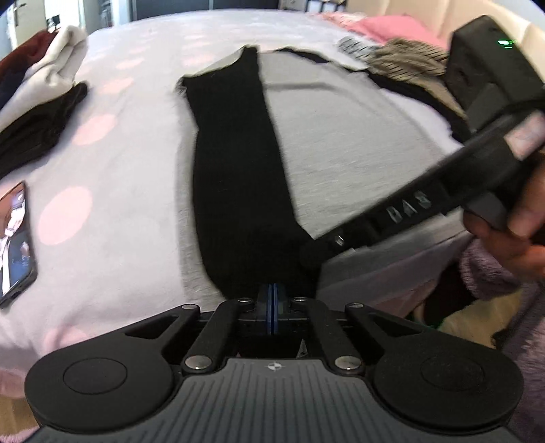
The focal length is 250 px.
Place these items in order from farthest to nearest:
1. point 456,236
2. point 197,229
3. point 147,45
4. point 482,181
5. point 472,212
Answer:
point 147,45 > point 456,236 > point 197,229 > point 472,212 > point 482,181

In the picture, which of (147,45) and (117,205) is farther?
(147,45)

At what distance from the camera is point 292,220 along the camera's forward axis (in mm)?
222

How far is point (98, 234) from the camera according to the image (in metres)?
0.199

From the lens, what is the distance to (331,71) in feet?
1.525

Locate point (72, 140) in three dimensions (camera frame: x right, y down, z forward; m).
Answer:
(-0.294, -0.128, 0.271)

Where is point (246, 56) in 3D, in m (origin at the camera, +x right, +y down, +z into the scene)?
(-0.056, -0.351, 0.438)

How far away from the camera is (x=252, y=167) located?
0.256m

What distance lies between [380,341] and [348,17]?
5.411ft

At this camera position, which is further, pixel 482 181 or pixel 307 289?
pixel 307 289

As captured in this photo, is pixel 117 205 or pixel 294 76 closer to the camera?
pixel 117 205

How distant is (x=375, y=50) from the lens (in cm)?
59.7

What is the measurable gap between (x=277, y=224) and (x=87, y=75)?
0.651m

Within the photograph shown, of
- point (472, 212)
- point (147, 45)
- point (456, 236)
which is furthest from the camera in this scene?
point (147, 45)

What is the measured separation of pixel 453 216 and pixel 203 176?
30.3cm

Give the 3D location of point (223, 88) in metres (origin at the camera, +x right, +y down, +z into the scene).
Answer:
(-0.075, -0.210, 0.338)

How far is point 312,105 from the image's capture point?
35.6 cm

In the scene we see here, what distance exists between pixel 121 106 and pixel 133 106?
0.024 metres

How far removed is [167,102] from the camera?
0.333 meters

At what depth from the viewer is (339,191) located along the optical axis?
257mm

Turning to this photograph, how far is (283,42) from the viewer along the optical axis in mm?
611

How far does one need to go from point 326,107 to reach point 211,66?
0.840 feet

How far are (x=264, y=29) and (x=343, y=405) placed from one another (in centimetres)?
103.3
